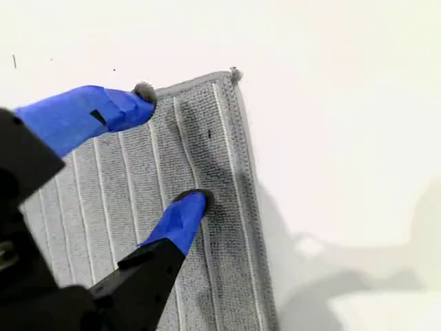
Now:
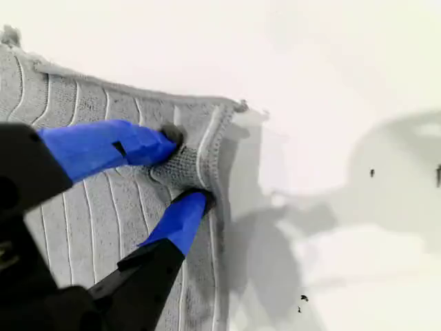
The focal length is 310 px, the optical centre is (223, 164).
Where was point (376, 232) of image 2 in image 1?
out of view
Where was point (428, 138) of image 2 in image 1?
out of view
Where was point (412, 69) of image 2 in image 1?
out of view
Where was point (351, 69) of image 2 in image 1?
out of view
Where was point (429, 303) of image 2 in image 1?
out of view
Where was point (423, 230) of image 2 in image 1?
out of view
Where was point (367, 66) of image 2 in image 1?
out of view
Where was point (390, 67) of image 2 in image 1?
out of view
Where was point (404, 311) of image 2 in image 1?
out of view
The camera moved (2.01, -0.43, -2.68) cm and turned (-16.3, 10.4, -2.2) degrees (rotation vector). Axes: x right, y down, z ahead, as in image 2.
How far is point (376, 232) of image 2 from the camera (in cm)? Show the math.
Match in image 1: out of view, so can't triangulate
Estimated depth: about 14.6 cm
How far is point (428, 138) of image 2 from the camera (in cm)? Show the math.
Match in image 1: out of view, so can't triangulate
Estimated depth: about 12.3 cm
